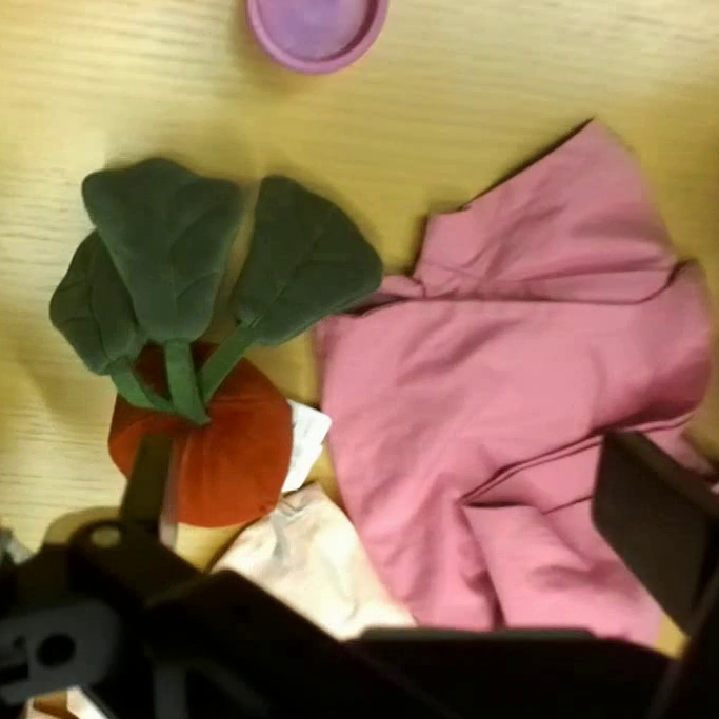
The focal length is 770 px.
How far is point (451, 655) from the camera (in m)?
0.089
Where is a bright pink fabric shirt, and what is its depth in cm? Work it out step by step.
Position in the image: (513, 351)
Endpoints: (322, 371), (706, 386)
Apparent size = √((706 - 322)² + (386 - 371)²) = 384 px
True size ≈ 18.4 cm
Distance = focal length · true size / apparent size = 770 · 18.4 / 384 = 36.9 cm
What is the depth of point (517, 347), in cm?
37.9
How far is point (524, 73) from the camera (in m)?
0.343
